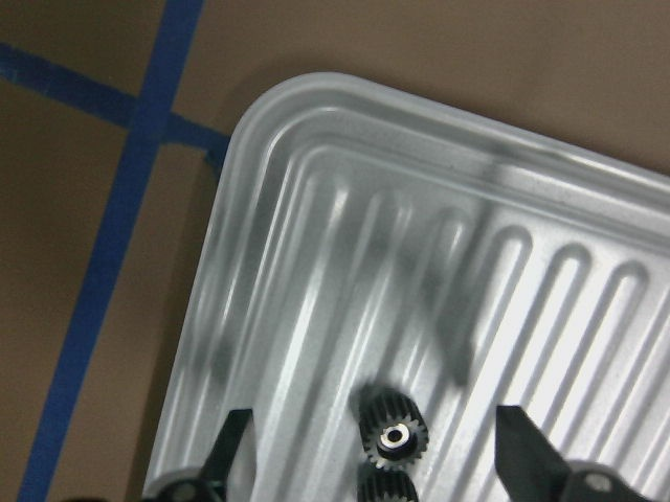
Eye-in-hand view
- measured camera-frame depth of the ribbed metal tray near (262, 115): 13.5 centimeters
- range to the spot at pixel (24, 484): 17.3 centimeters
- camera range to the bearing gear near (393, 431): 16.1 centimeters
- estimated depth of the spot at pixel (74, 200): 15.1 centimeters
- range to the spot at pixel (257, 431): 16.7 centimeters
